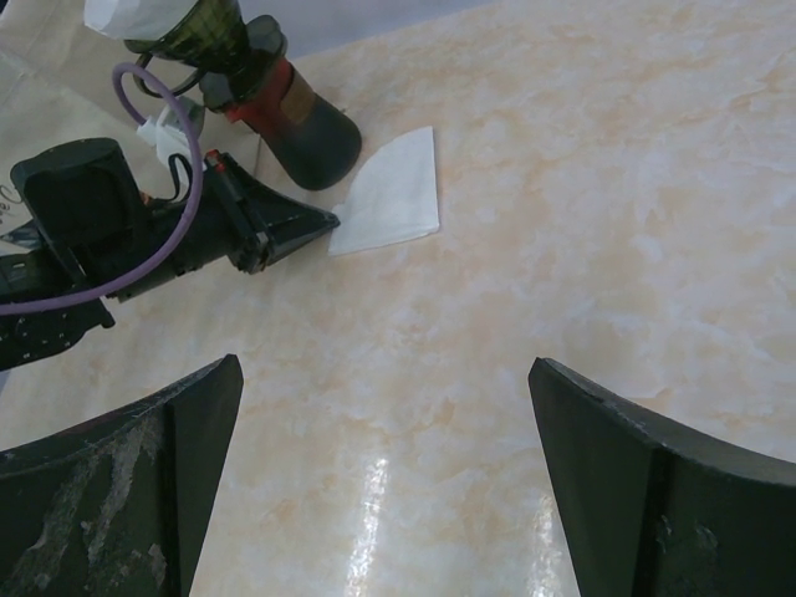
Query: From the camera's perspective, should a hand pushing the dark vessel at (305, 129) sideways toward the gripper start on its right or left side?
Result: Left.
Query: To centre the olive translucent dripper at (212, 35) in a zoomed-in view, which direction should the image itself be dragged, right or left?
Result: Right.
